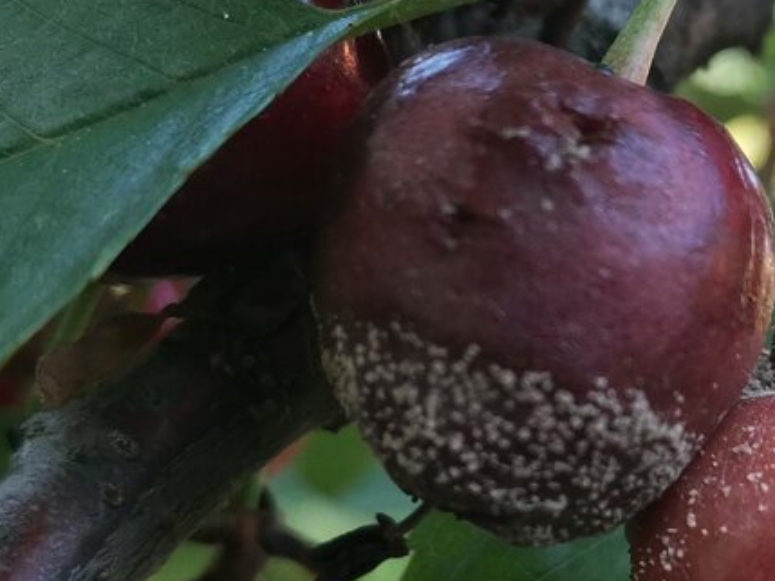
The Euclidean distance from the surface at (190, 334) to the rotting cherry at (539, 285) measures 2 cm.
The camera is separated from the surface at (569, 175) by 10 cm.
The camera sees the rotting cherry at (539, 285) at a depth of 9 cm.
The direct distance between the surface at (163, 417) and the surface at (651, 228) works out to 3 cm.
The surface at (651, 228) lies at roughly 10 cm from the camera.
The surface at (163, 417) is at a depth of 11 cm.
